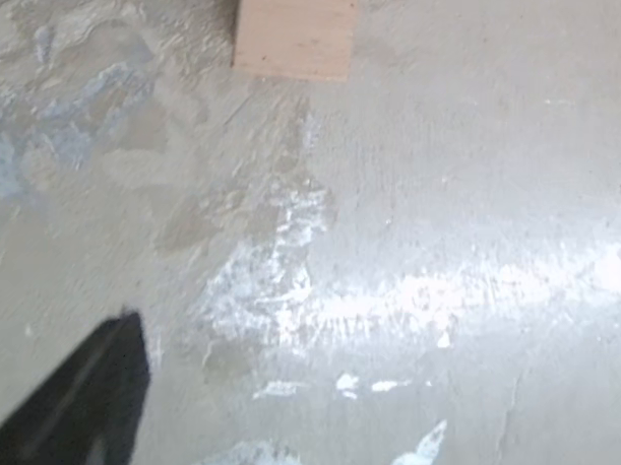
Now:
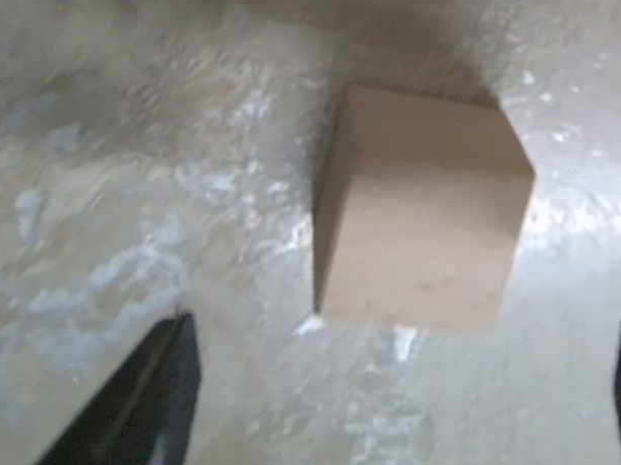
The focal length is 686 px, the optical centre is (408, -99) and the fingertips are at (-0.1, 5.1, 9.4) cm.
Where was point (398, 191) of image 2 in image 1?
out of view
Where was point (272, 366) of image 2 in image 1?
[214, 153]
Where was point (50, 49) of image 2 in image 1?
out of view
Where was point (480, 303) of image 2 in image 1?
[338, 57]
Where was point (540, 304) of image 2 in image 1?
[399, 97]
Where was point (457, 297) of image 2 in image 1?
[323, 53]
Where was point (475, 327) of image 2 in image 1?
[338, 76]
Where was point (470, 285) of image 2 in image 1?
[329, 44]
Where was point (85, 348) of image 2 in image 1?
[83, 143]
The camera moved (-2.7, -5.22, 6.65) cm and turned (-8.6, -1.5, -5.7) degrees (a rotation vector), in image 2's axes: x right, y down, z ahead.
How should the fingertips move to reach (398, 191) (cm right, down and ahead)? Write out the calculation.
In image 1: out of view, so can't triangulate
Depth ≈ 10.4 cm
Right of the camera ≈ -0.2 cm
Down from the camera ≈ 4.1 cm
Offset = (right, down, depth) - fingertips = (-0.2, 4.1, 10.4) - (-0.1, 5.1, 9.4) = (-0.1, -1.0, 1.0) cm
Between the fingers? maybe
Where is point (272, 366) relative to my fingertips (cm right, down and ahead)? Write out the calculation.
In image 1: (214, 153)
Lens distortion: small
Without the rotation = (214, 153) rotated by (8.6, 1.5, 5.7) degrees = (223, 22)
Disparity in y = 22 - 366 = -344 px
Pixels from centre = 22 - (-99) = 121 px
Depth = (focal length · move down - pixels from centre · move ahead) / disparity = (686 · (-5.22) - 121 · 6.65) / (-344) = (-3580.92 - 804.65) / (-344) = -4385.57 / (-344) = 12.7 cm
Right of the camera ≈ -2.5 cm
Down from the camera ≈ 8.1 cm
Offset = (right, down, depth) - fingertips = (-2.5, 8.1, 12.7) - (-0.1, 5.1, 9.4) = (-2.4, 3.0, 3.3) cm
Between the fingers? no
